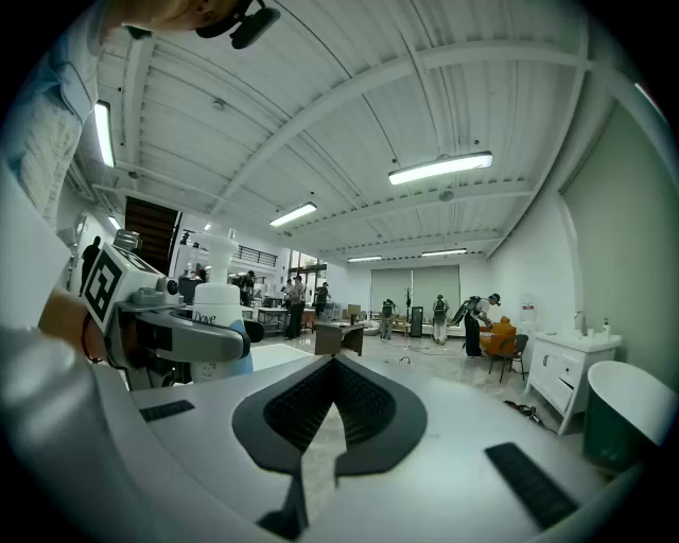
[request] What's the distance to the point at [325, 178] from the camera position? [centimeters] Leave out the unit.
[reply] 221.4
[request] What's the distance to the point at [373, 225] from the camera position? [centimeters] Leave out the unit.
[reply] 358.4
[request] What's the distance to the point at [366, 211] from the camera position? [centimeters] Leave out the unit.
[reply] 285.5
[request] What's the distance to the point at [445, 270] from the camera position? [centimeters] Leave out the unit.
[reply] 497.6
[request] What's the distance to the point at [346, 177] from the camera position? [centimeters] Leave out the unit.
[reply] 216.1
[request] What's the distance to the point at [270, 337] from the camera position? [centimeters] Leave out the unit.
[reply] 396.4
